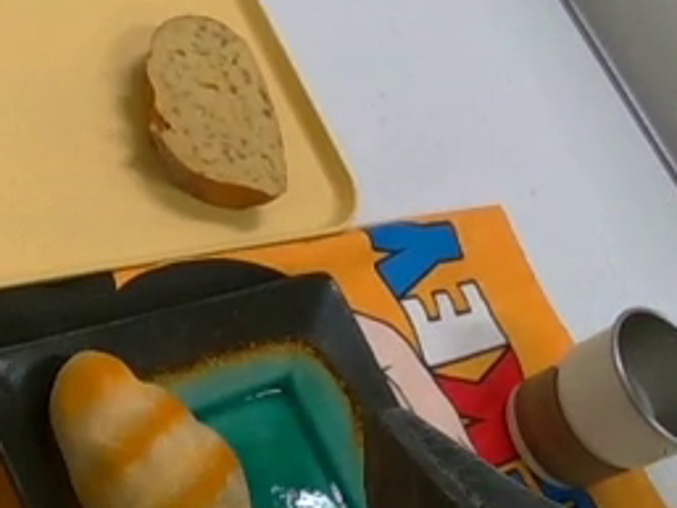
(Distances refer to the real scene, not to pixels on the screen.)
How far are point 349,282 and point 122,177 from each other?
0.13 meters

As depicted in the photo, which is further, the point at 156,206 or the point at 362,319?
the point at 362,319

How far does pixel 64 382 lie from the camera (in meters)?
0.38

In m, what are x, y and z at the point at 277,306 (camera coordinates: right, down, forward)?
(-0.030, 0.025, 0.490)

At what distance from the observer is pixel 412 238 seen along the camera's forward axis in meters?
0.60

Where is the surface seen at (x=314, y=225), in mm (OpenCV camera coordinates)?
(-14, -15, 562)

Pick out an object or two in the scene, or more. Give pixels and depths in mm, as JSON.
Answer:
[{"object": "roll", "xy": [138, 446], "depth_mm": 373}]

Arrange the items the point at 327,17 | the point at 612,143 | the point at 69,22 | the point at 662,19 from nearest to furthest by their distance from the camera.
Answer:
1. the point at 69,22
2. the point at 327,17
3. the point at 612,143
4. the point at 662,19

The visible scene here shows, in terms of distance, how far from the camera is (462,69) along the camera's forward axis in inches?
29.23

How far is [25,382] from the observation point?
38.5cm

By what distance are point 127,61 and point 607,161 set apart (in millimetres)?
399

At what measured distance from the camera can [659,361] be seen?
0.57 m

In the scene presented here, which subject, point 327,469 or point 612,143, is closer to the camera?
point 327,469

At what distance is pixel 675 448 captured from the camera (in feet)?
1.74

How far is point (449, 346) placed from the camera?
576 mm

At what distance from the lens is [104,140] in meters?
0.50

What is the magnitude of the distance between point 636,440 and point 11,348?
313 millimetres

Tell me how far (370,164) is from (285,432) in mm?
207
